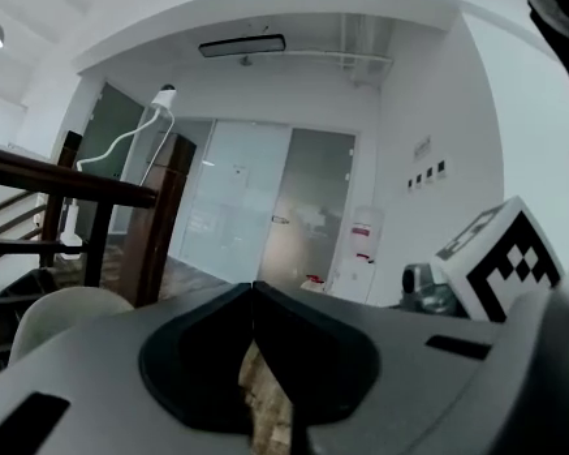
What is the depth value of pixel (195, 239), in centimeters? 278.8
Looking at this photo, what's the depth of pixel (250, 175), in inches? 104.2
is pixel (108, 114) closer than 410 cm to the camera Yes.
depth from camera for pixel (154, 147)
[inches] 26.1
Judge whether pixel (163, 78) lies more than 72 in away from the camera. Yes.
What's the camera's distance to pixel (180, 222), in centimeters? 283.4
